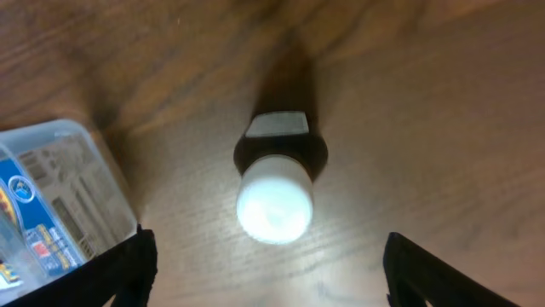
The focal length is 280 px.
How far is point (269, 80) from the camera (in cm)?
19.5
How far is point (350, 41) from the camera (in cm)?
18.2
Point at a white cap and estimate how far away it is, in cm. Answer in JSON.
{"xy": [275, 194], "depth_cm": 9.9}
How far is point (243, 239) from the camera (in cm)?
24.0
